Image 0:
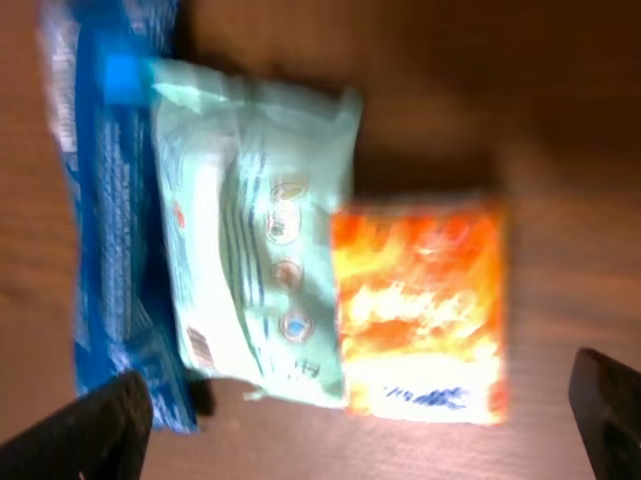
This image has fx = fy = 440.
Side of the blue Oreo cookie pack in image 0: left.
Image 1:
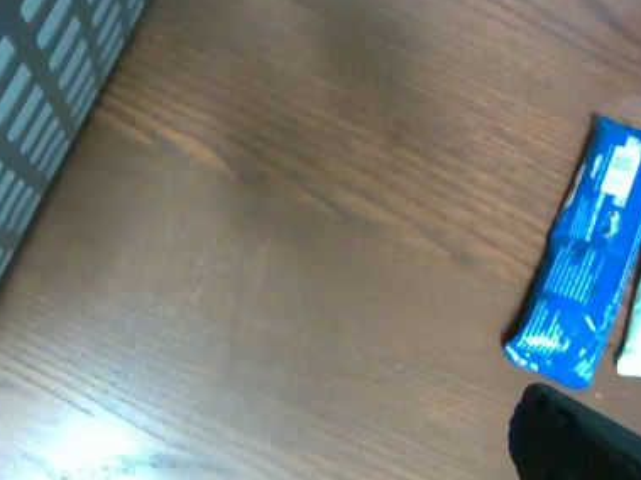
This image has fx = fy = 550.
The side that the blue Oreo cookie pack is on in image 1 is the right.
